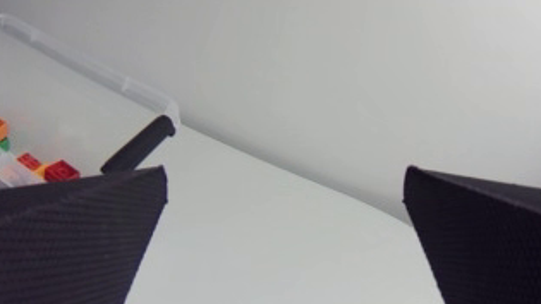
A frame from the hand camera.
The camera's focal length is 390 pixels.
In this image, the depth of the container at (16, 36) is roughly 38.4 cm.
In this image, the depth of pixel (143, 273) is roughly 40.7 cm.
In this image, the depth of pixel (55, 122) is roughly 41.8 cm.
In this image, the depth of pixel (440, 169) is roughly 64.4 cm.
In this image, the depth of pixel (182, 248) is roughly 46.2 cm.
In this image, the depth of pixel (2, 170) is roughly 22.6 cm.
